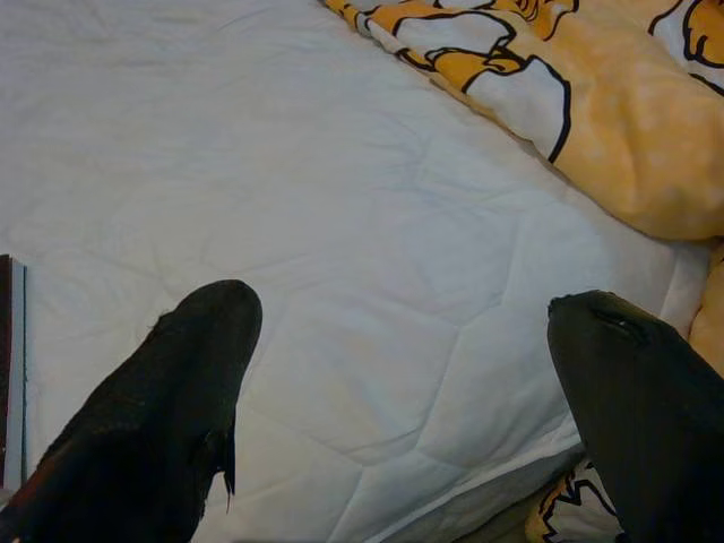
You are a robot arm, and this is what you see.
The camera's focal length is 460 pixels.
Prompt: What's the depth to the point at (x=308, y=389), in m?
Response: approx. 0.307 m

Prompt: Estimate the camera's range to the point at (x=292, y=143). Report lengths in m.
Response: approx. 0.449 m

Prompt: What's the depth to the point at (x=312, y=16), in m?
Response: approx. 0.601 m

